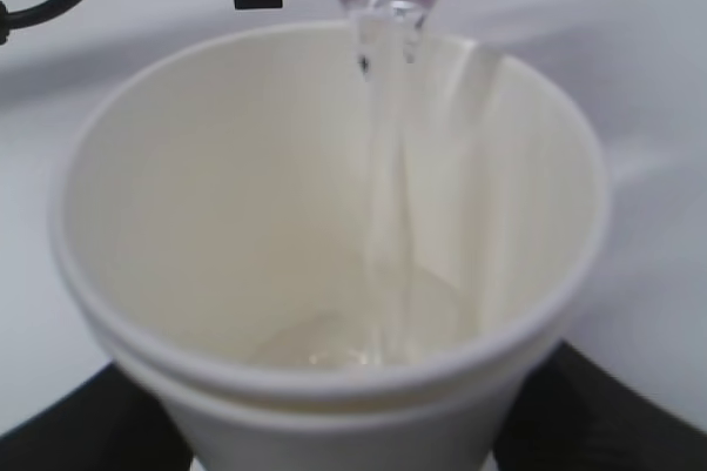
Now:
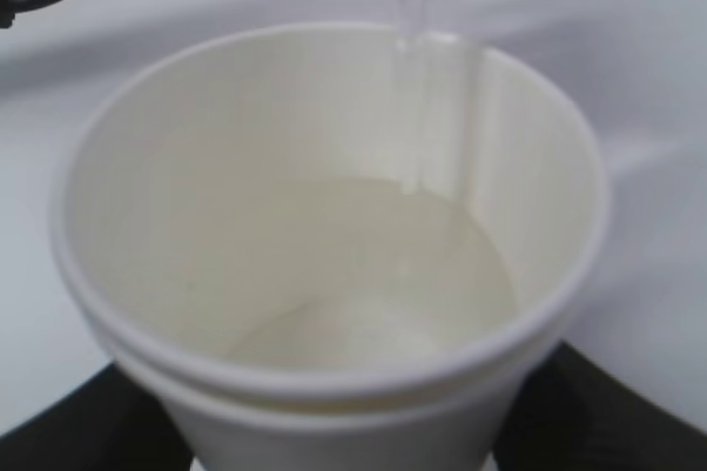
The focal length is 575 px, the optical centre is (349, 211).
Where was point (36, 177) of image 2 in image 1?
[35, 188]
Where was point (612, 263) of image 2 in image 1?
[610, 266]
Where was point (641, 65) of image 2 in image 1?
[635, 70]
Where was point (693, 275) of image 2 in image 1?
[691, 277]
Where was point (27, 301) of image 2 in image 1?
[27, 311]
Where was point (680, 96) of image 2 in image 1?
[674, 101]
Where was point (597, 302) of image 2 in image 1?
[596, 305]
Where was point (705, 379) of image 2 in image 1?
[705, 380]
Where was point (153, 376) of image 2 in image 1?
on the gripper
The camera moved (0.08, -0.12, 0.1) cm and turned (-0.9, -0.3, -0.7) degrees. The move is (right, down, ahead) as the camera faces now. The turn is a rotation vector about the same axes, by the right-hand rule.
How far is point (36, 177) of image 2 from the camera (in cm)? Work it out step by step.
Match in image 1: (35, 188)
Lens distortion: small
Without the rotation = (35, 188) rotated by (0.9, 0.3, 0.7) degrees = (39, 175)
Disparity in x = 39 - 36 = 3 px, too small to triangulate
Depth by eye ≈ 29.8 cm
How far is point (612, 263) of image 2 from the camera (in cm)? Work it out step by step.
Match in image 1: (610, 266)
Lens distortion: small
Without the rotation = (610, 266) rotated by (0.9, 0.3, 0.7) degrees = (613, 260)
Disparity in y = 260 - 263 = -3 px, too small to triangulate
Depth by eye ≈ 22.2 cm
